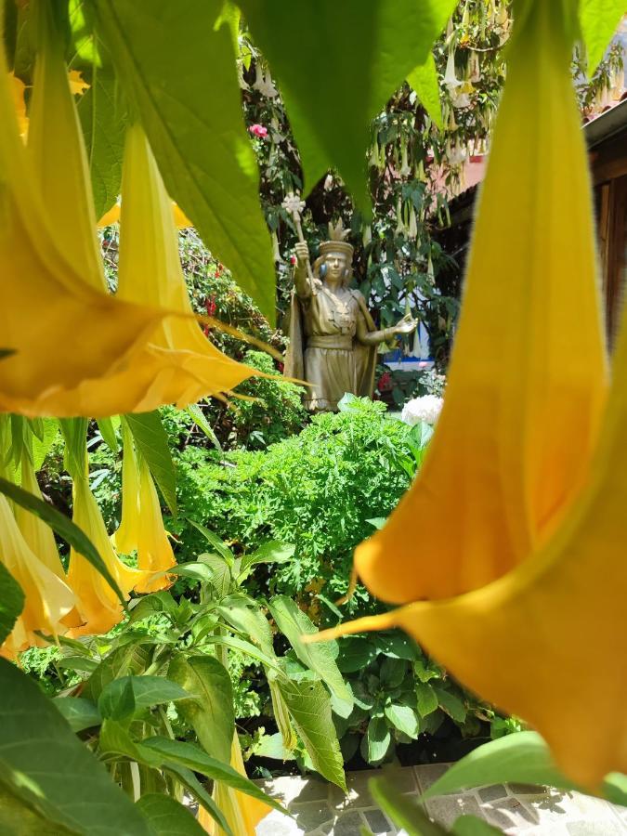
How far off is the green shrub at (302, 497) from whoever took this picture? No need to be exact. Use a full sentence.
The camera sees the green shrub at (302, 497) at a depth of 4.2 metres.
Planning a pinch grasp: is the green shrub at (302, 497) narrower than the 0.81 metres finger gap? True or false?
False.
